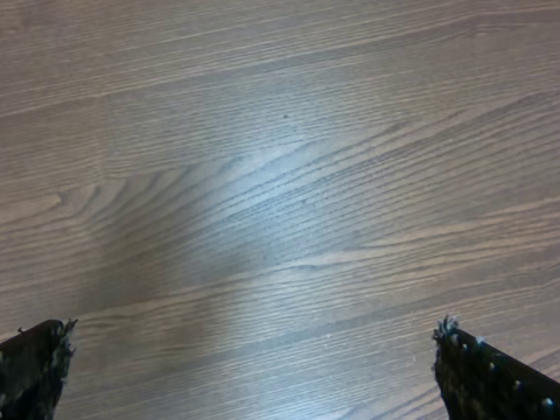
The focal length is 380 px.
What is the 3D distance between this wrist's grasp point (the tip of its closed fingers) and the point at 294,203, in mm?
311

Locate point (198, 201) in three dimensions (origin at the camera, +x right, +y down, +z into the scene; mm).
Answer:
(-84, -9, 387)

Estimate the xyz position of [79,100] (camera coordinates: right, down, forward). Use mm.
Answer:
(-204, -111, 374)

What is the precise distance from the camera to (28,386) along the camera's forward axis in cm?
7.7

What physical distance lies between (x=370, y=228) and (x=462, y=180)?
4.71 inches

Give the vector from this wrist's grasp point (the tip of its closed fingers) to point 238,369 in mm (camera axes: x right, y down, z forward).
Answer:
(-36, 130, 292)

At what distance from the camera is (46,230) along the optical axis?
0.363 m

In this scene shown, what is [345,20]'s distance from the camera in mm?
421

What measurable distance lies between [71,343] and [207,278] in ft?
0.484

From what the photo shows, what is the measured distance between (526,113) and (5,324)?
603mm

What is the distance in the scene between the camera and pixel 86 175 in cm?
37.2

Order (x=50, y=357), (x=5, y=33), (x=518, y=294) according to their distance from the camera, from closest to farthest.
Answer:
(x=50, y=357)
(x=5, y=33)
(x=518, y=294)

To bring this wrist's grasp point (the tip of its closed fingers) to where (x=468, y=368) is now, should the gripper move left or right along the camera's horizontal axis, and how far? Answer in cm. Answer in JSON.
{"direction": "right", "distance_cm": 4.8}

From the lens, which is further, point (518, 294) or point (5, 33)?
point (518, 294)

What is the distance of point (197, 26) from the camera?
15.57 inches

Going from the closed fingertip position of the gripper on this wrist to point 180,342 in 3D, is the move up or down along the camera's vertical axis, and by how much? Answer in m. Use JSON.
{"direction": "down", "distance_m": 0.101}

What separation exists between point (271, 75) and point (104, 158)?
0.637ft

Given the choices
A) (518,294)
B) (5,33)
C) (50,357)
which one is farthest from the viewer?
(518,294)

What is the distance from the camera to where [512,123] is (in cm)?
44.5

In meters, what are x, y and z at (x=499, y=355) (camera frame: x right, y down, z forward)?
(0.044, 0.029, 0.078)

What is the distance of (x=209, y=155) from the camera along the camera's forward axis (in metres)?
0.391

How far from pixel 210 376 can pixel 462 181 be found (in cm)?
34.3

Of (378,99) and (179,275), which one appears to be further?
(378,99)

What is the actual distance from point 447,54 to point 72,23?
1.335ft

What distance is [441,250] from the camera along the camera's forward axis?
16.76 inches

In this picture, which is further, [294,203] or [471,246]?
[471,246]

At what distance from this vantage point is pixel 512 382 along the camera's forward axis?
0.234ft
